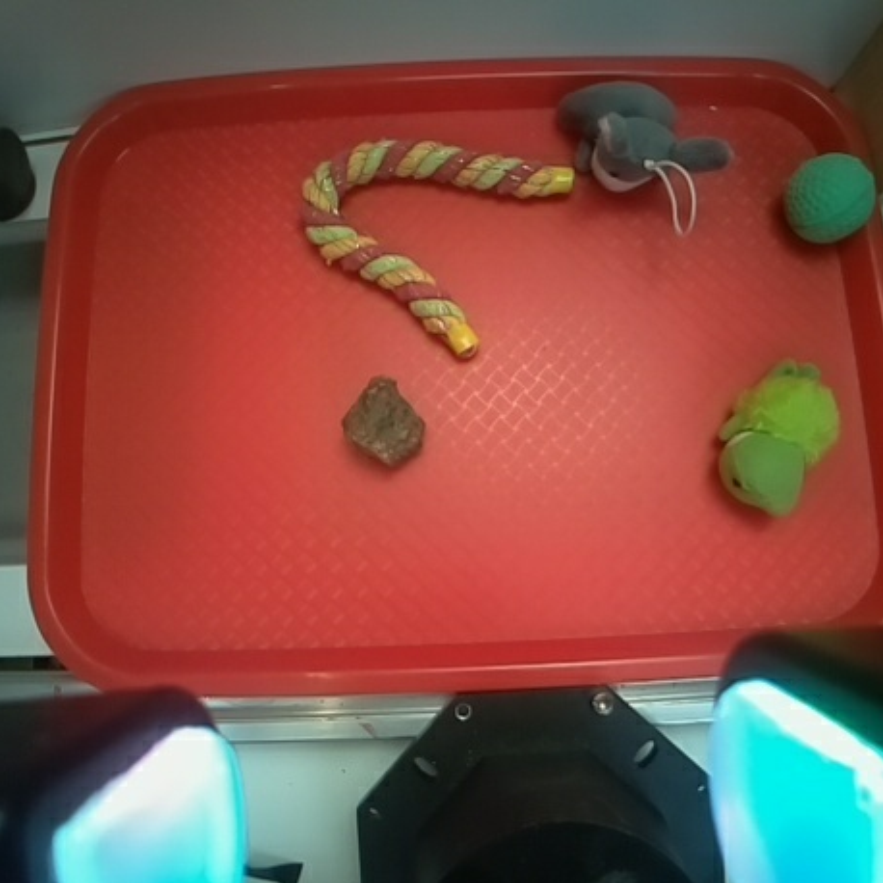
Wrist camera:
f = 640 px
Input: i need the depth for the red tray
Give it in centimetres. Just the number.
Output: 28.8
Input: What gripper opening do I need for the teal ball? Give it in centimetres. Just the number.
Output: 4.2
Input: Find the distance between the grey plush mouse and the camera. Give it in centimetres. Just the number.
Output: 27.4
